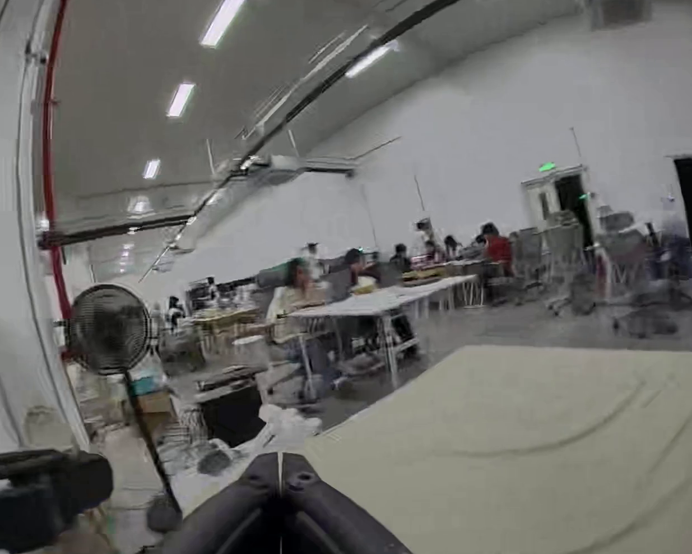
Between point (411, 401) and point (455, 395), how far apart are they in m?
0.16

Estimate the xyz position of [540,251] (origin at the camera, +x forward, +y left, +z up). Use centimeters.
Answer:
(441.9, -303.1, 47.0)

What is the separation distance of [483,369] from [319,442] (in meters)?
0.77

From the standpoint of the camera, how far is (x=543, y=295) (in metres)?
4.57

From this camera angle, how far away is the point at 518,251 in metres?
4.51

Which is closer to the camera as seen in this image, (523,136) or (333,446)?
(333,446)

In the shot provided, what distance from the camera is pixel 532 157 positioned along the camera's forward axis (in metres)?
5.47

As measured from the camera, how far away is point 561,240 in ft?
14.67

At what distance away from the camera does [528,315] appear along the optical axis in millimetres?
4007

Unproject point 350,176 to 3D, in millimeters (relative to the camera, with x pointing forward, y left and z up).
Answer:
(7841, -167, 2514)

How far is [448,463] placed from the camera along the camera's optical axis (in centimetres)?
66.6

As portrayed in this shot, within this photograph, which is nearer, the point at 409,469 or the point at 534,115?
the point at 409,469

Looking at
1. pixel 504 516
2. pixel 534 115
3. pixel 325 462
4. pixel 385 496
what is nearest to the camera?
pixel 504 516

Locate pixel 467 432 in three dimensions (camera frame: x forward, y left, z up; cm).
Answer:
(79.4, -35.8, -41.8)

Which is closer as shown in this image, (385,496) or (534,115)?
(385,496)

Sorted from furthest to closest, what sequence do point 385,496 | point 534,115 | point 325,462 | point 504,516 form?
point 534,115 → point 325,462 → point 385,496 → point 504,516

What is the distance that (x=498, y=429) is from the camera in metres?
0.76

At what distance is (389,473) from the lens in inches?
26.45

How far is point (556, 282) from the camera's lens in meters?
4.56

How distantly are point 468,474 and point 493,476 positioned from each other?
60mm

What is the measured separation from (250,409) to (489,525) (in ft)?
4.95

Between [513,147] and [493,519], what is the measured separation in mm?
6807

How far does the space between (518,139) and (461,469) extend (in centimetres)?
672.4
